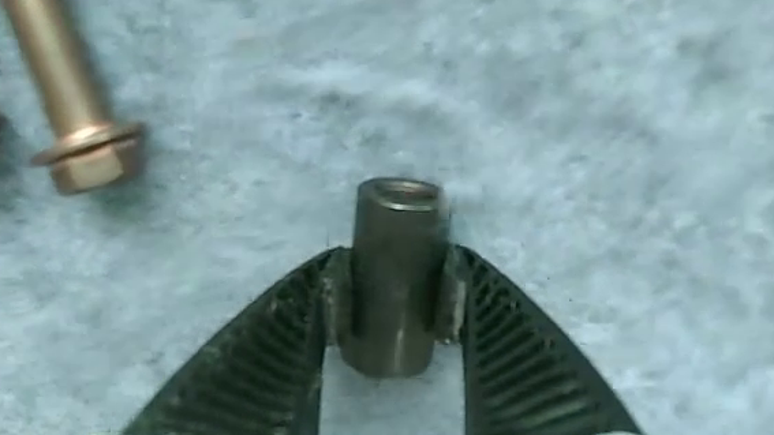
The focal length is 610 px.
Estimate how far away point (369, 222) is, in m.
0.109
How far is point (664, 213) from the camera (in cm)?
11.8
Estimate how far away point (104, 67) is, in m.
0.119
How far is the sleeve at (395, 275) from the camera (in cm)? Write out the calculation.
Physical size ~ 3.7 cm
Opposite edges: (395, 177), (395, 377)
Size in the image = 377 - 177 = 200 px
Depth = focal length * physical size / size in the image = 610 * 3.7 / 200 = 11.3 cm
